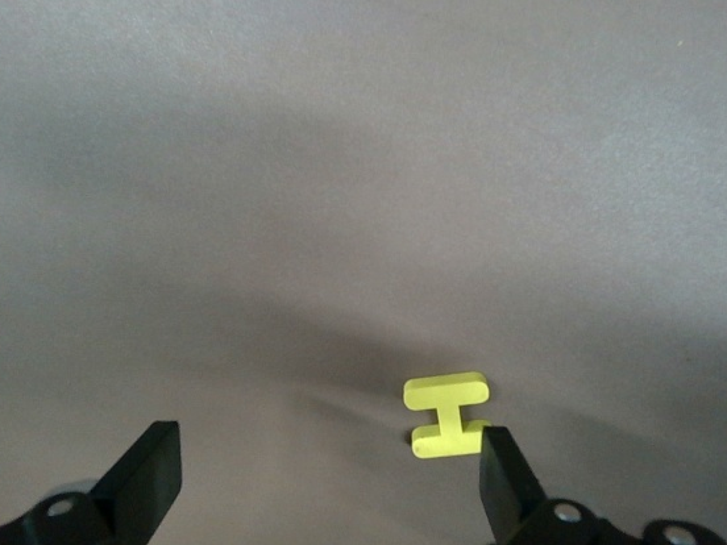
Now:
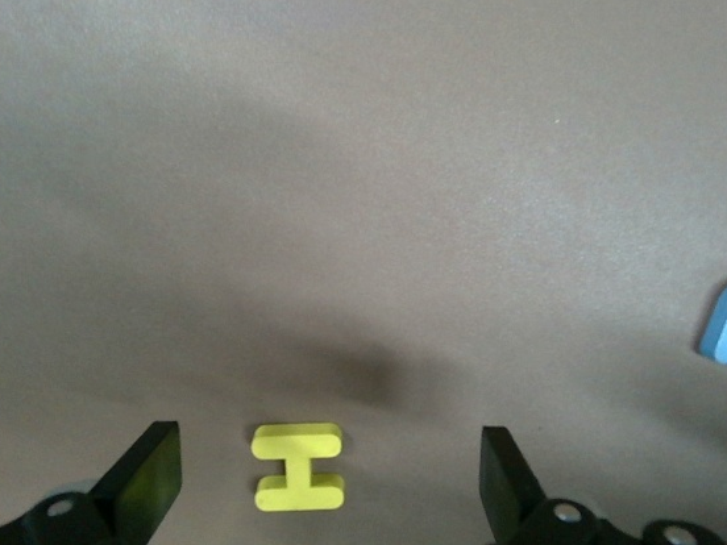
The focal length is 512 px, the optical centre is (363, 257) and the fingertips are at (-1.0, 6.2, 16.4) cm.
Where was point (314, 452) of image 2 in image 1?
[463, 399]
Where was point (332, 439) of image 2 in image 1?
[479, 385]
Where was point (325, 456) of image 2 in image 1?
[474, 402]
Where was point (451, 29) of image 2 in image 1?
out of view
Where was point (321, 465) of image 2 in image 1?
[469, 412]
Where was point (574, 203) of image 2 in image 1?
[707, 125]
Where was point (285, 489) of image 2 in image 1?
[439, 436]
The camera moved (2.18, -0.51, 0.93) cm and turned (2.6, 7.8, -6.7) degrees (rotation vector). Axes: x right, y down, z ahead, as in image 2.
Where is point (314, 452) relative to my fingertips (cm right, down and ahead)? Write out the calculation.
In image 1: (463, 399)
Lens distortion: small
With the camera's turn undone = (463, 399) rotated by (-2.6, -7.8, 6.7) degrees = (375, 429)
Disparity in x = 375 - 314 = 61 px
Pixels from centre = 375 - 363 = 12 px
Depth = (focal length * move right - pixels from centre * move ahead) / disparity = (512 * 2.18 - 12 * 0.93) / 61 = (1116.16 - 11.16) / 61 = 1105 / 61 = 18.1 cm
Right of the camera = (x - centre x) * depth / focal length = (314 - 363) * 18.1 / 512 = -1.7 cm
Down from the camera = (y - centre y) * depth / focal length = (452 - 257) * 18.1 / 512 = 6.9 cm
From the fingertips = (right, down, depth) - fingertips = (-1.7, 6.9, 18.1) - (-1.0, 6.2, 16.4) = (-0.7, 0.7, 1.7) cm
Between the fingers? no
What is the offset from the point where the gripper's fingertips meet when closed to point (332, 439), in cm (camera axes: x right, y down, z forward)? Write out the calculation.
In image 1: (479, 385)
Lens distortion: small
With the camera's turn undone = (479, 385) rotated by (-2.6, -7.8, 6.7) degrees = (392, 416)
Disparity in x = 392 - 332 = 60 px
Pixels from centre = 392 - 363 = 29 px
Depth = (focal length * move right - pixels from centre * move ahead) / disparity = (512 * 2.18 - 29 * 0.93) / 60 = (1116.16 - 26.97) / 60 = 1089.19 / 60 = 18.2 cm
Right of the camera = (x - centre x) * depth / focal length = (332 - 363) * 18.2 / 512 = -1.1 cm
Down from the camera = (y - centre y) * depth / focal length = (439 - 257) * 18.2 / 512 = 6.5 cm
From the fingertips = (right, down, depth) - fingertips = (-1.1, 6.5, 18.2) - (-1.0, 6.2, 16.4) = (-0.1, 0.3, 1.8) cm
Between the fingers? no
